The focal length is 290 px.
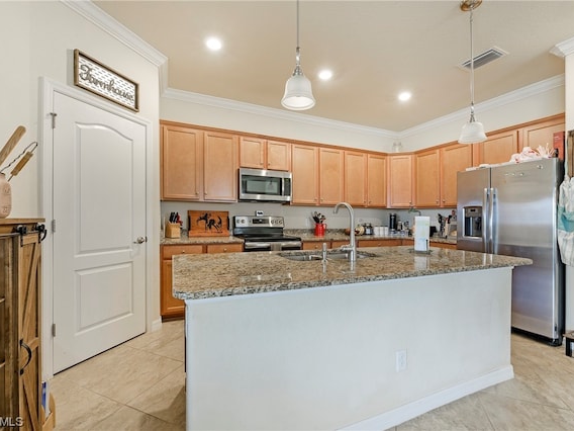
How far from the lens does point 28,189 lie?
1.88 metres

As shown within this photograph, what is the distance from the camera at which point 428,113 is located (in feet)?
14.3

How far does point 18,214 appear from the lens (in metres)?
1.80

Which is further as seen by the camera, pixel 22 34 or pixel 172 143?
pixel 172 143

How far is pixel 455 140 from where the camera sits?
14.2 ft

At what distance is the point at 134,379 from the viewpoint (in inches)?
79.2

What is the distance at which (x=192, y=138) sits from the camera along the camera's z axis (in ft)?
11.4

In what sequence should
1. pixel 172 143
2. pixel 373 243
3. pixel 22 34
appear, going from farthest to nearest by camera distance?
pixel 373 243
pixel 172 143
pixel 22 34

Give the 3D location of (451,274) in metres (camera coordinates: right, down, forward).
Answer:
(1.02, 0.37, 1.80)

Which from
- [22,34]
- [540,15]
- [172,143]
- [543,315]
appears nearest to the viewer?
[22,34]

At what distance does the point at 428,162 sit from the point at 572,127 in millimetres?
1871

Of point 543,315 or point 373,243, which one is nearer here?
point 543,315

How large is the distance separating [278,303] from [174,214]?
259cm

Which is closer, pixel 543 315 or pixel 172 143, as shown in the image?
pixel 543 315

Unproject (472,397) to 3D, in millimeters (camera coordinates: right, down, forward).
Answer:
(1192, 1168, 1869)

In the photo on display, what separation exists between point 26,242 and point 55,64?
1.60 meters

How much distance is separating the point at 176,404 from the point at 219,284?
114 cm

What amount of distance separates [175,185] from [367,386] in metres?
2.84

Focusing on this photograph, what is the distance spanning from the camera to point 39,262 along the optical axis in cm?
133

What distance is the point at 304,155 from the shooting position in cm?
421

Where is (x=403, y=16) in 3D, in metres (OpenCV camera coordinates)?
(0.91, -1.56, 2.27)

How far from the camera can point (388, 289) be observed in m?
1.60

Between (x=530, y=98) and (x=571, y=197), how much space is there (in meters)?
1.68
